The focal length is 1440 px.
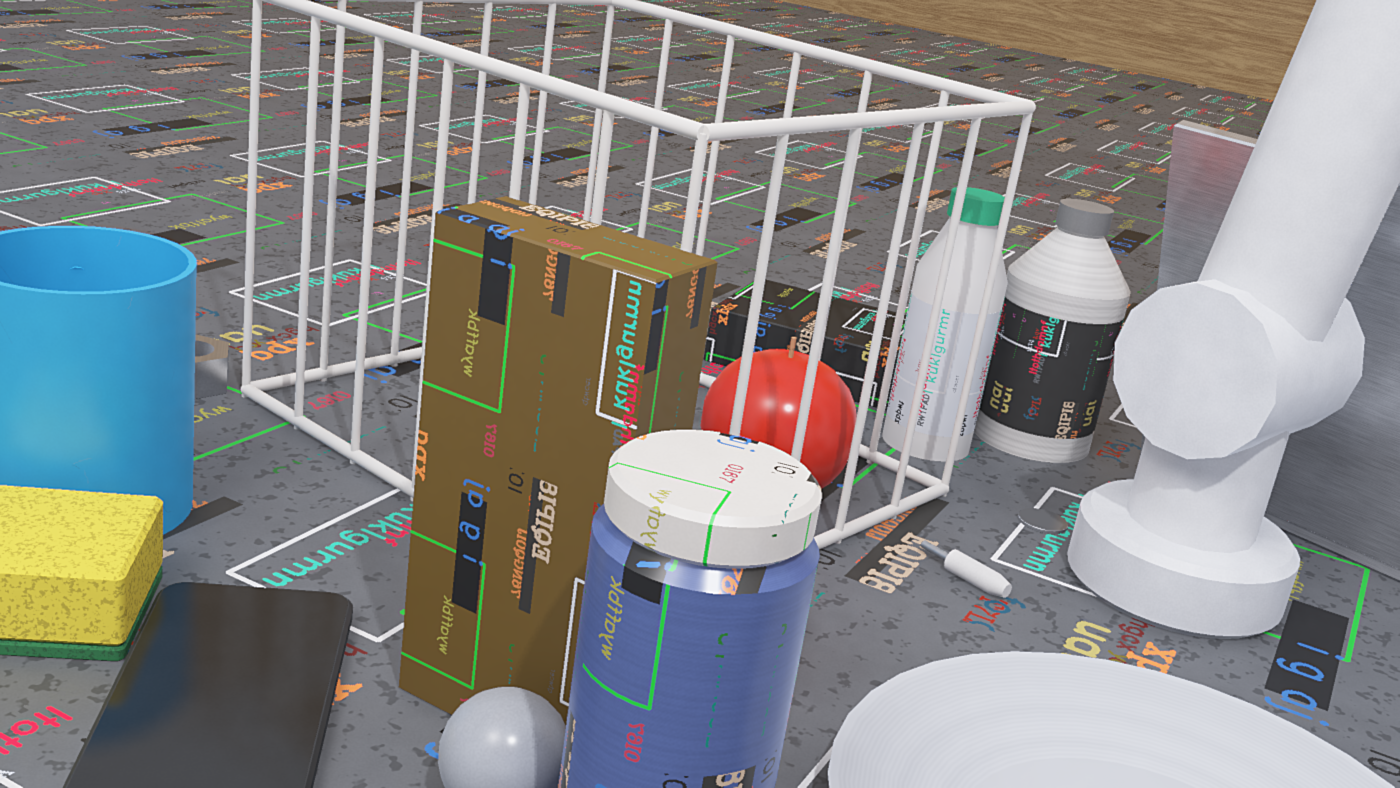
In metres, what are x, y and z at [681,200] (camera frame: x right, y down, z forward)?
(-0.016, -0.173, 1.285)

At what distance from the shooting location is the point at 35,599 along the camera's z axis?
0.51m

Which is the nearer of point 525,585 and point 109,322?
point 525,585

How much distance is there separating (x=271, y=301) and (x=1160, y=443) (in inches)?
21.20

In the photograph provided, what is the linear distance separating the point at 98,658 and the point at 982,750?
32.3 cm

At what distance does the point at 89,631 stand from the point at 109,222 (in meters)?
0.55

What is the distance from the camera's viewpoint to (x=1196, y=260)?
74.7 cm

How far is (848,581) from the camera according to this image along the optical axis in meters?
0.66

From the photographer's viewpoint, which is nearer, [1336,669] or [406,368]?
[1336,669]

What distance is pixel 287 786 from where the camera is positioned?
0.46m

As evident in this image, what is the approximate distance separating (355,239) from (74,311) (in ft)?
1.63

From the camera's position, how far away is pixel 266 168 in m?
1.19

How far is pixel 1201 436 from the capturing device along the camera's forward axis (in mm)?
630

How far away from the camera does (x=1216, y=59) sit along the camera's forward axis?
8.743 ft

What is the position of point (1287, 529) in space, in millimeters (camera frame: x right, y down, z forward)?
(317, 73, 778)

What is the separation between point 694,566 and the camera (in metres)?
0.37

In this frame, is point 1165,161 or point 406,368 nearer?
point 406,368
